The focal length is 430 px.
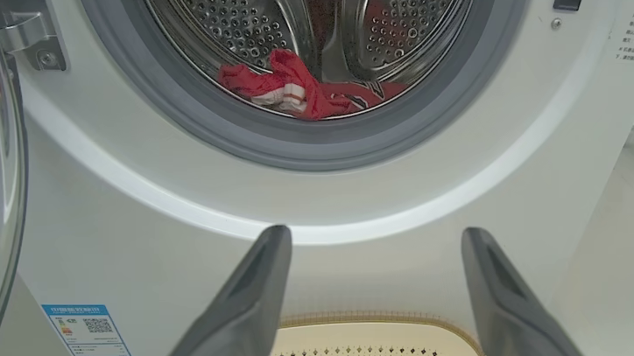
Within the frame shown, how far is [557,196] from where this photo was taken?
15.40 inches

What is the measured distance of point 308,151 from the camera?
390 millimetres

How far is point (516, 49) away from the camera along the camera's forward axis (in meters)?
0.332

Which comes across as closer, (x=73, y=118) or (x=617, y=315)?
(x=73, y=118)

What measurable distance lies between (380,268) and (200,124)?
22.6cm

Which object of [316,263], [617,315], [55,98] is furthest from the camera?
[617,315]

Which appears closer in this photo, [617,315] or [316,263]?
[316,263]

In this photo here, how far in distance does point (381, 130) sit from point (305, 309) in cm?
22.8

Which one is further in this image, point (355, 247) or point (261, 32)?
point (261, 32)

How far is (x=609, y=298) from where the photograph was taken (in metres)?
0.637

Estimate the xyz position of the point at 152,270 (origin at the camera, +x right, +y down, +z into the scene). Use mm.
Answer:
(-159, 93, 443)

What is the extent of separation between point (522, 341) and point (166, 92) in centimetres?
34.7

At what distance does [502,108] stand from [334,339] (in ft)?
0.970

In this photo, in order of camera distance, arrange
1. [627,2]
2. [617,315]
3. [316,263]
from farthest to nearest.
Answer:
[617,315], [316,263], [627,2]

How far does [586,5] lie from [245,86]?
31.1 centimetres

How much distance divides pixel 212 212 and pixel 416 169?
19.7 cm

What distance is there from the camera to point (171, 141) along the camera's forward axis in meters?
0.389

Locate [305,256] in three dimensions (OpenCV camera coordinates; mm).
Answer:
(-11, 81, 434)

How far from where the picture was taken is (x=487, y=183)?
0.388 metres

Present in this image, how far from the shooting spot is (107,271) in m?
0.443

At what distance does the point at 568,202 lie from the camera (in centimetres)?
39.6

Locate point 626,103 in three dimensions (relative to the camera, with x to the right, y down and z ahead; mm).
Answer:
(268, -66, 335)

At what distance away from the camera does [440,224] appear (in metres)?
0.410
